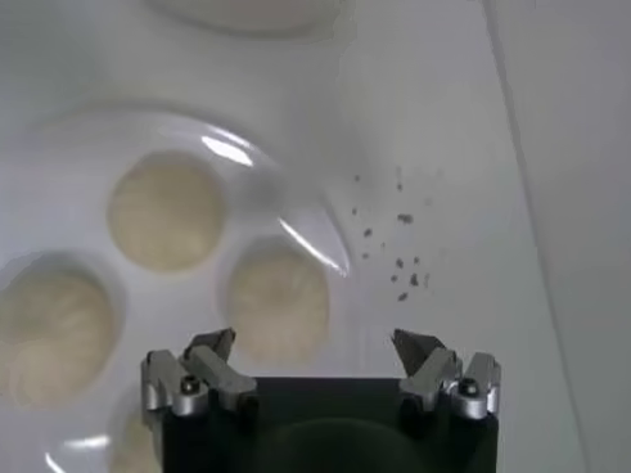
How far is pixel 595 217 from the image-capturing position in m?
0.39

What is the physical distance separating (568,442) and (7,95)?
54.2 cm

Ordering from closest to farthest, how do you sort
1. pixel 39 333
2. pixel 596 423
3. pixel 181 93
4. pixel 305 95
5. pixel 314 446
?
pixel 314 446 < pixel 39 333 < pixel 181 93 < pixel 305 95 < pixel 596 423

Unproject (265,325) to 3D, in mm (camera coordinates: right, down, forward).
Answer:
(-39, 68, 320)

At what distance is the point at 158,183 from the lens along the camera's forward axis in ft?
1.00

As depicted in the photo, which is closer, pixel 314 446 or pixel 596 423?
pixel 314 446

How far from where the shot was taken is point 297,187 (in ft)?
1.10

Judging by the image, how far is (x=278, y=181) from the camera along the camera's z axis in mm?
330

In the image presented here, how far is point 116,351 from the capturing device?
28.4 centimetres

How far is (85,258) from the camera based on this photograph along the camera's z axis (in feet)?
0.94

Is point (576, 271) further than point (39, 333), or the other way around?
point (576, 271)

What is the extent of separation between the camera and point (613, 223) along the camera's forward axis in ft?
1.25

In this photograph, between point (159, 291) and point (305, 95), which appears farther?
point (305, 95)

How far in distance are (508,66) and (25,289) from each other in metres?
0.47

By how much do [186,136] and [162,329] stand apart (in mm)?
142

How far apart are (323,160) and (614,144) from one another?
26.4 centimetres

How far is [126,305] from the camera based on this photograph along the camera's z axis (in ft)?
0.95

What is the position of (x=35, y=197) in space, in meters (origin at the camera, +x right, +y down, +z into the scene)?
(-0.191, -0.027, 0.276)

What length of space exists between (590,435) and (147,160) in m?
0.46

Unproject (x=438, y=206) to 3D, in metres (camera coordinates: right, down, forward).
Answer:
(0.111, -0.027, 0.387)

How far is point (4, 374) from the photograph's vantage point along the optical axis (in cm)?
26.1

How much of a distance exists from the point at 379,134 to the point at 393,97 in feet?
0.13

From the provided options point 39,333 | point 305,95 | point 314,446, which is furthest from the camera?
point 305,95
